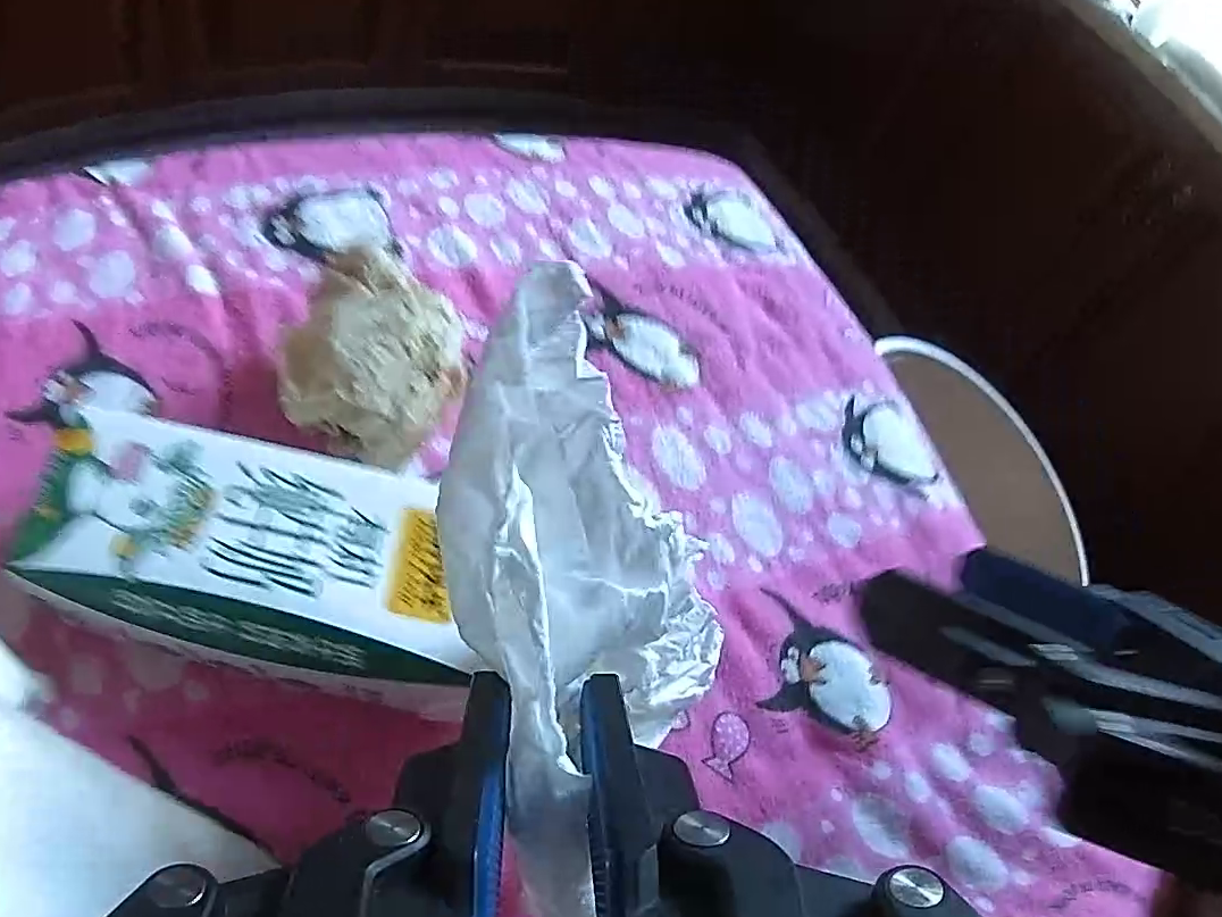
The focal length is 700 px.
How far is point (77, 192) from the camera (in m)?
0.218
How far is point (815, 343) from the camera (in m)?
0.287
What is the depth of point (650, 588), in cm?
12.1
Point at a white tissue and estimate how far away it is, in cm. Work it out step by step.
Pixel: (566, 574)
Edges: (461, 632), (692, 573)
Apparent size = sqrt((692 - 461)^2 + (632 - 573)^2) = 238 px
True size ≈ 4.3 cm
Depth = focal length * true size / apparent size = 700 * 4.3 / 238 = 12.6 cm
